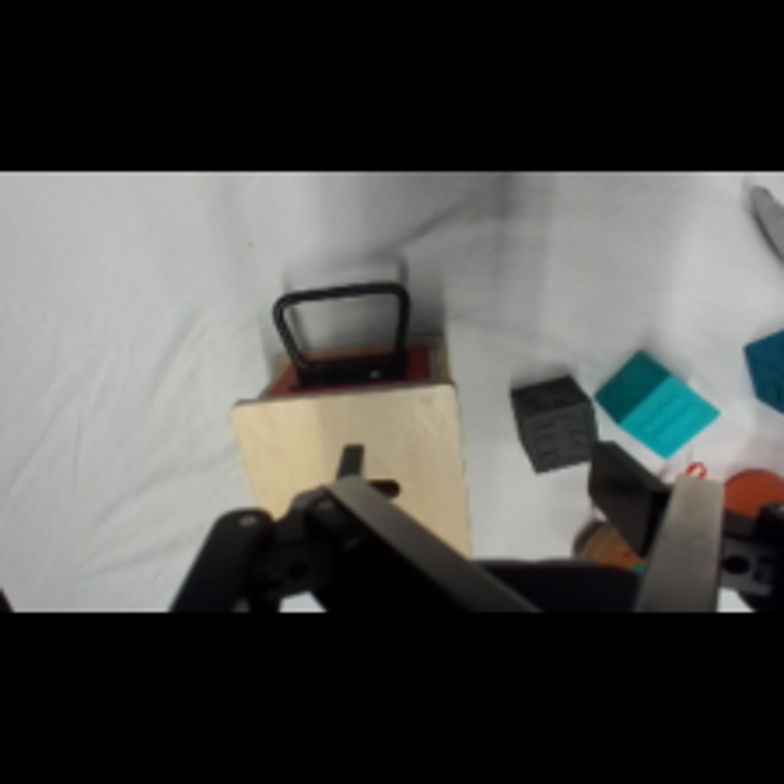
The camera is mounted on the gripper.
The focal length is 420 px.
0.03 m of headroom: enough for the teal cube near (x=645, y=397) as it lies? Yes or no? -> No.
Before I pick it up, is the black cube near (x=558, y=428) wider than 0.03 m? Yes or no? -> Yes.
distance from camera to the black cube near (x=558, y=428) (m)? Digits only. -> 0.348
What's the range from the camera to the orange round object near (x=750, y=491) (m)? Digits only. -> 0.408
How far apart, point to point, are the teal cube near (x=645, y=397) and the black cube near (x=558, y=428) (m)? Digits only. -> 0.071
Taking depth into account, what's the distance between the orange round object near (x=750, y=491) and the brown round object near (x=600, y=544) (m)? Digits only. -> 0.150
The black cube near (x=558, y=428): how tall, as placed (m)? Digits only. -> 0.053
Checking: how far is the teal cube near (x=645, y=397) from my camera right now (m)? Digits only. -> 0.337
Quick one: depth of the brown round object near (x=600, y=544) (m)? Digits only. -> 0.419
